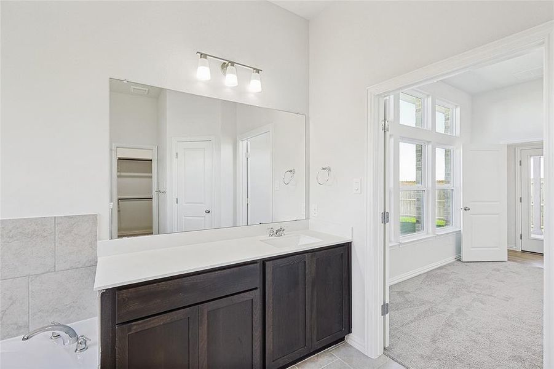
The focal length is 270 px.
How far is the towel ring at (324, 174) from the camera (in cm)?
256.8
